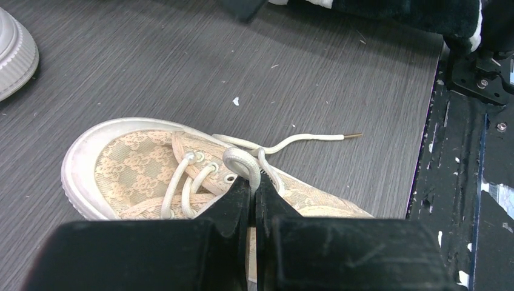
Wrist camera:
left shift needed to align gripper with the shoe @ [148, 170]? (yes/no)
Yes

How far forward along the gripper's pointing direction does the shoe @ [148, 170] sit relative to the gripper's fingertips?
About 2.7cm

